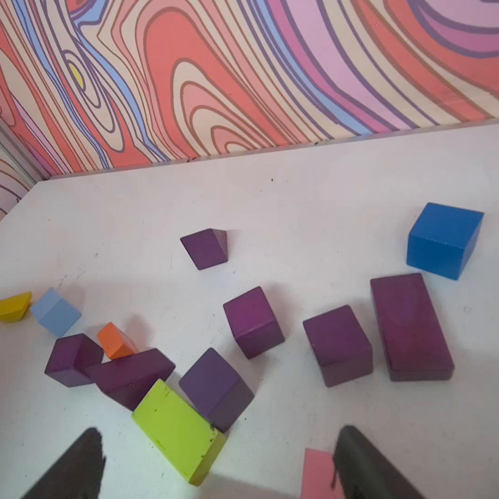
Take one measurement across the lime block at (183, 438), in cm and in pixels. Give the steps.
Physical size ≈ 6.3 cm
Edges: (140, 401), (212, 464)
Apparent size = √((212 - 140)² + (464 - 401)²) = 96 px
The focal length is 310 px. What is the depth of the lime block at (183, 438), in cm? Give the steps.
Depth = focal length × physical size / apparent size = 310 × 6.3 / 96 = 20.3 cm
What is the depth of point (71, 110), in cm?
51.6
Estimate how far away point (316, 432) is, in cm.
17.9
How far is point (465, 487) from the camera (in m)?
0.14
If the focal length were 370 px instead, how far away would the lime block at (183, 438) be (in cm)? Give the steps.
Depth = focal length × physical size / apparent size = 370 × 6.3 / 96 = 24.3 cm
